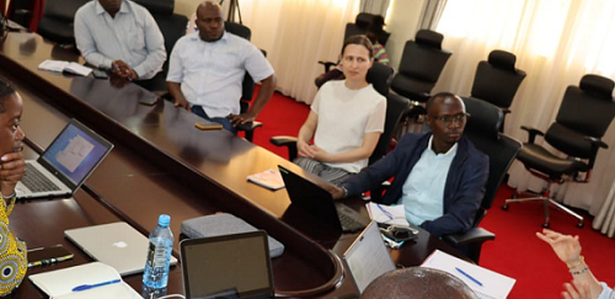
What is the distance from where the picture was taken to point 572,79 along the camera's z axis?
569 cm

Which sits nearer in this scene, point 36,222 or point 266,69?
point 36,222

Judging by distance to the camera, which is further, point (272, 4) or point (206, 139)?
point (272, 4)

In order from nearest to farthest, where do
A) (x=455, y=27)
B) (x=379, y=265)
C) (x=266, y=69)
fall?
(x=379, y=265) → (x=266, y=69) → (x=455, y=27)

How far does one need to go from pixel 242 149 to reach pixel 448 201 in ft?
3.40

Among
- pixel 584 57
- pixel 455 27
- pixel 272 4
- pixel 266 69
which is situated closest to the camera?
pixel 266 69

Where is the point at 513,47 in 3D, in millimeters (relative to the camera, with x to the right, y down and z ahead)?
(1856, -919, 6110)

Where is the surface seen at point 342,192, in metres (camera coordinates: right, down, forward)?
(0.15, 0.19, 2.90)

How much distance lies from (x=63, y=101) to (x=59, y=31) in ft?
9.46

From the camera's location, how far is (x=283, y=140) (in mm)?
3893

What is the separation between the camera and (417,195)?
3.29m

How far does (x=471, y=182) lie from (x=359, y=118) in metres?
0.87

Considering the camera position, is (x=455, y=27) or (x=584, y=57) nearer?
(x=584, y=57)

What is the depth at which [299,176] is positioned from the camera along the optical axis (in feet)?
8.42

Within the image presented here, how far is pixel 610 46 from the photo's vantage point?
214 inches

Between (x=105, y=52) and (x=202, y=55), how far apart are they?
1058mm

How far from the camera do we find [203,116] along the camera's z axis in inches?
179

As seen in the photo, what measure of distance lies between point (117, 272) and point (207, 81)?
271 centimetres

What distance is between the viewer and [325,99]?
3.92 m

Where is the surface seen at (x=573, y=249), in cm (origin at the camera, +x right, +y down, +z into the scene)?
(95, 36, 240)

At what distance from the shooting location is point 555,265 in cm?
445

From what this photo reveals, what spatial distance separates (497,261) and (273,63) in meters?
4.81

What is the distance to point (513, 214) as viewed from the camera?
17.5 feet
